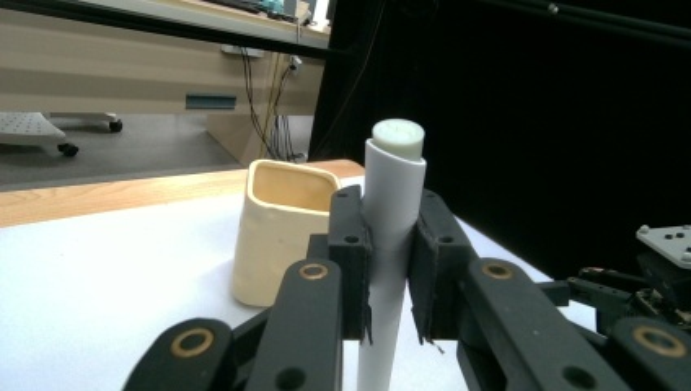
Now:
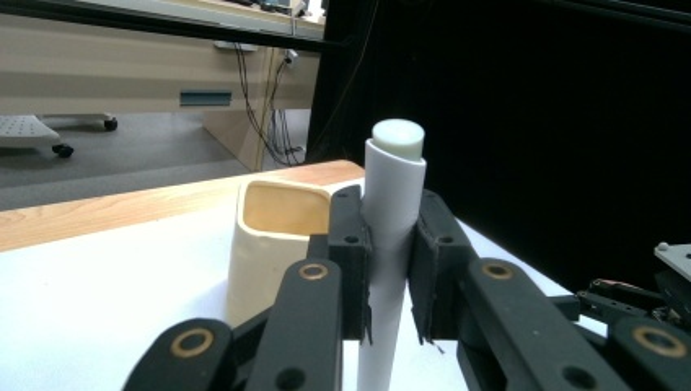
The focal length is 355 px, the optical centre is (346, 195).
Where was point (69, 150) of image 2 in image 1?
[74, 149]
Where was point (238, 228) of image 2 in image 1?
[248, 200]
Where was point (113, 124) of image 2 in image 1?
[118, 126]
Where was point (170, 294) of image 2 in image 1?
[178, 269]
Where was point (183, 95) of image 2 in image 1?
[189, 98]
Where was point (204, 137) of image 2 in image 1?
[207, 141]
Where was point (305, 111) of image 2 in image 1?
[308, 118]
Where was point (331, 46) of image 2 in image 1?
[335, 53]
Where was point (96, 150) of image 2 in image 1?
[101, 150]
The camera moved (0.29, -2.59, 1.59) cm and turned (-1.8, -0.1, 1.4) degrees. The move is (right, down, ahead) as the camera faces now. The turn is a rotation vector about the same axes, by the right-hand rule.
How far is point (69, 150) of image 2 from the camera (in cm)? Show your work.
Same point in image 1: (74, 149)
Lens distortion: small
Corrected for the turn = (74, 149) rotated by (1.8, 0.1, -1.4) degrees = (73, 144)
Parallax in y = 144 - 150 = -6 px, too small to triangulate
Estimated depth ≈ 150.5 cm
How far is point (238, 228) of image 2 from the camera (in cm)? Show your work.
Same point in image 1: (248, 200)
Lens distortion: small
Corrected for the turn = (248, 200) rotated by (1.8, 0.1, -1.4) degrees = (249, 191)
Parallax in y = 191 - 228 = -37 px
Pixels from centre = 191 - 195 = -4 px
Depth = (focal length × move down - pixels from centre × move ahead) / parallax = (355 × (-2.59) - (-4) × 1.59) / (-37) = (-919.45 - (-6.36)) / (-37) = -913.09 / (-37) = 24.7 cm
